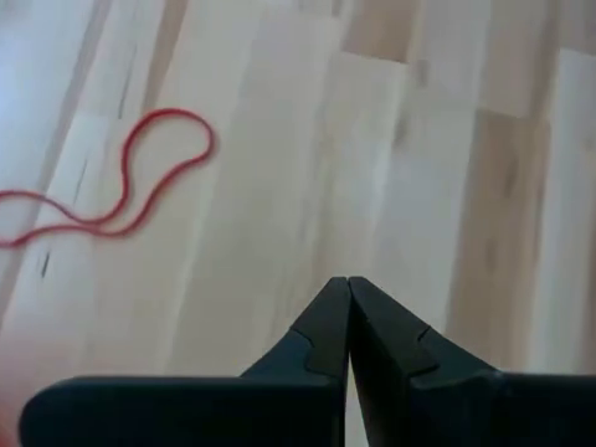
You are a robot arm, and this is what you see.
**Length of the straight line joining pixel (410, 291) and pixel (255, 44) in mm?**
166 mm

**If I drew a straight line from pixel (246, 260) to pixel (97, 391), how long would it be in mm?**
178 mm

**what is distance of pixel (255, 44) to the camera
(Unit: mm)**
237 mm

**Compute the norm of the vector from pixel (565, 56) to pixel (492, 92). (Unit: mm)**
52 mm

